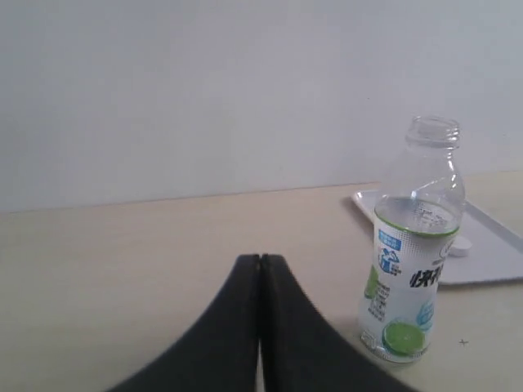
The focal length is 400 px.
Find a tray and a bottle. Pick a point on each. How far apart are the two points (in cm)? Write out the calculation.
Tray: pixel (494, 259), depth ≈ 54.4 cm
Bottle: pixel (420, 202), depth ≈ 32.9 cm
Difference in the image plane ≈ 20.4 cm
Depth difference = 54.4 − 32.9 = 21.5 cm
Distance = √(difference in the image plane² + depth difference²) = √(20.4² + 21.5²) = 29.6 cm
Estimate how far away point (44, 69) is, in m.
0.557
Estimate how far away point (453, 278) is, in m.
0.501
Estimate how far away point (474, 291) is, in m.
0.483
